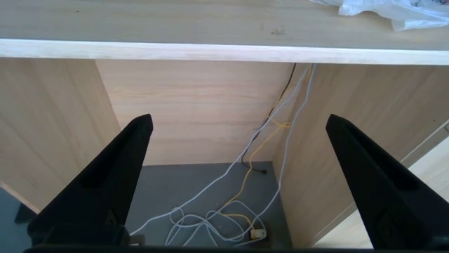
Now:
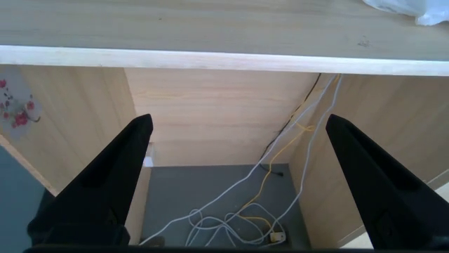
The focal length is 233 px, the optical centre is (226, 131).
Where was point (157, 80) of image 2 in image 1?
[131, 78]
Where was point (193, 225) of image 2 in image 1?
[174, 223]
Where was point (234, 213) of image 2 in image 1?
[216, 211]
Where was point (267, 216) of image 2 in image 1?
[249, 213]
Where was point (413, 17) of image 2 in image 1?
[338, 7]
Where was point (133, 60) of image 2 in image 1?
[41, 49]
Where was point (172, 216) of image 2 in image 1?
[153, 214]
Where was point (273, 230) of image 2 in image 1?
[253, 227]
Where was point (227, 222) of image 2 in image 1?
[208, 219]
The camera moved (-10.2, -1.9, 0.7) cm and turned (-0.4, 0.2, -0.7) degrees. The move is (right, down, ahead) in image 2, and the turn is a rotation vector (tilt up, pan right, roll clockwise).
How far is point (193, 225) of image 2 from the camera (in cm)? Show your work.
Match in image 1: (174, 223)
Lens distortion: small
With the camera's turn undone = (174, 223) rotated by (0.4, -0.2, 0.7) degrees = (172, 221)
Disparity in x = 172 - 193 = -21 px
Pixels from centre = 172 - 226 = -54 px
Depth = (focal length × move right - pixels from centre × move ahead) / disparity = (233 × (-10.2) - (-54) × 0.7) / (-21) = (-2376.6 - (-37.8)) / (-21) = -2338.8 / (-21) = 111.4 cm
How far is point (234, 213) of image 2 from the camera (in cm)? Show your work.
Match in image 1: (216, 211)
Lens distortion: small
With the camera's turn undone = (216, 211) rotated by (0.4, -0.2, 0.7) degrees = (214, 209)
Disparity in x = 214 - 234 = -20 px
Pixels from centre = 214 - 226 = -12 px
Depth = (focal length × move right - pixels from centre × move ahead) / disparity = (233 × (-10.2) - (-12) × 0.7) / (-20) = (-2376.6 - (-8.4)) / (-20) = -2368.2 / (-20) = 118.4 cm
